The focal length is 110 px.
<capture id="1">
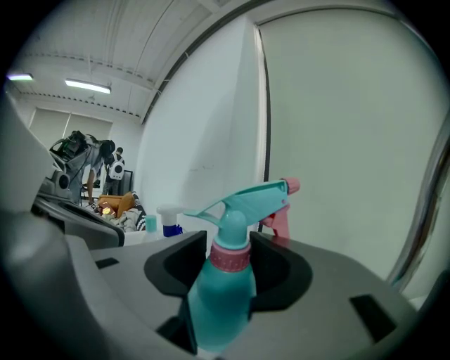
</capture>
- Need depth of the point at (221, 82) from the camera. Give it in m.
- Approximately 0.280 m.
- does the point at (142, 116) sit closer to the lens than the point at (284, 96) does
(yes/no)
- No.
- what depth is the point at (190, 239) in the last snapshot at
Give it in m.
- Approximately 0.076 m.
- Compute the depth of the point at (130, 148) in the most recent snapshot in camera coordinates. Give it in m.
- Approximately 2.841 m.
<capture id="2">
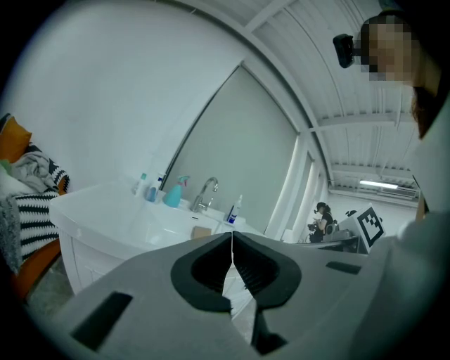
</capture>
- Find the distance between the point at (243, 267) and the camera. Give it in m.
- Approximately 0.081 m.
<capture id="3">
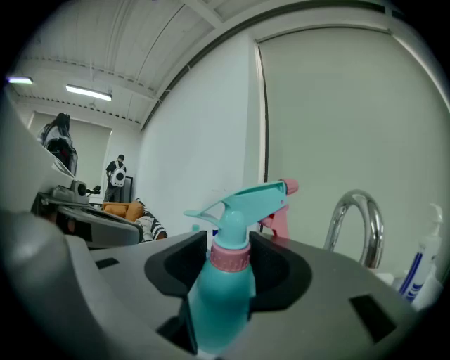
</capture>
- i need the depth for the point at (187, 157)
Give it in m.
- Approximately 0.647 m.
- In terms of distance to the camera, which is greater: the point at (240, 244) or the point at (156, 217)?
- The point at (156, 217).
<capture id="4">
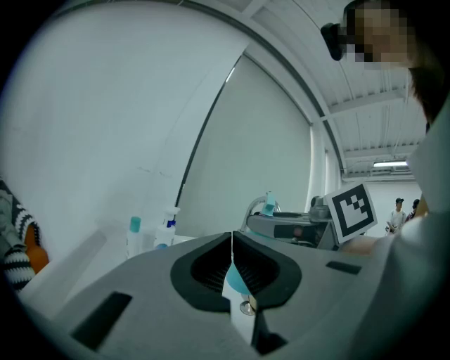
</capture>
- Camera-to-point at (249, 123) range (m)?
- Approximately 0.745 m.
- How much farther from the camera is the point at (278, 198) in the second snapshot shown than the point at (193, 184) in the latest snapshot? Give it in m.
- 1.043 m.
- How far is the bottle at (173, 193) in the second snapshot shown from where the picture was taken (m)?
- Approximately 0.562 m.
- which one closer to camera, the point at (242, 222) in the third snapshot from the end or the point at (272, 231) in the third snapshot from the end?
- The point at (242, 222) in the third snapshot from the end.
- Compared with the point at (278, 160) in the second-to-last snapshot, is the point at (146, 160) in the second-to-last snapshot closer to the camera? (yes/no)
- No.
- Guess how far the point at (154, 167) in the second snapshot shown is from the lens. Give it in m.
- Approximately 0.585 m.
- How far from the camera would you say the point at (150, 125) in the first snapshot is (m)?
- Approximately 1.464 m.
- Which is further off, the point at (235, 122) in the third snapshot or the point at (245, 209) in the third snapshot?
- The point at (235, 122) in the third snapshot.
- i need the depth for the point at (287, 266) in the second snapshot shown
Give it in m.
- Approximately 0.049 m.
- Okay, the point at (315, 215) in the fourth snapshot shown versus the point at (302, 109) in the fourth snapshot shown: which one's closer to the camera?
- The point at (315, 215) in the fourth snapshot shown.
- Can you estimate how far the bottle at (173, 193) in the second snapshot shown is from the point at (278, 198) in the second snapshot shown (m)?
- Approximately 1.546 m.
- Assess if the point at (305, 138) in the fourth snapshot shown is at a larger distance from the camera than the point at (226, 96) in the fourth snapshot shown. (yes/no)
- Yes.
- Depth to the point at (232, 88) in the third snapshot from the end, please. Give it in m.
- Approximately 0.978 m.
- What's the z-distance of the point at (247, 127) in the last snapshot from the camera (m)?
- Approximately 0.737 m.
